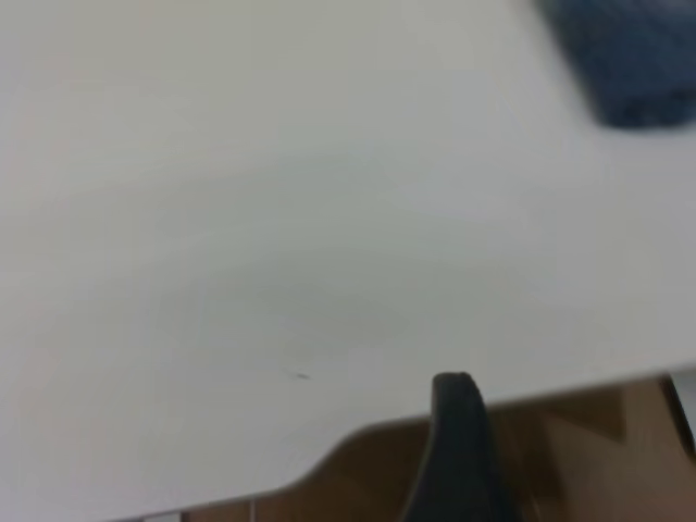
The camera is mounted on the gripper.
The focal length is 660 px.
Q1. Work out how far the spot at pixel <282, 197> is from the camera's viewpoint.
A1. 0.438 meters

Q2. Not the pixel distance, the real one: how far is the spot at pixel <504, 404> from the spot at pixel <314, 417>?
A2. 0.106 meters

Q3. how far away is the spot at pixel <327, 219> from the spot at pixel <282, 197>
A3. 0.035 meters

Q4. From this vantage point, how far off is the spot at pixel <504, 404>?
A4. 0.375 meters

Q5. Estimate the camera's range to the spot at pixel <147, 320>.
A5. 0.397 meters

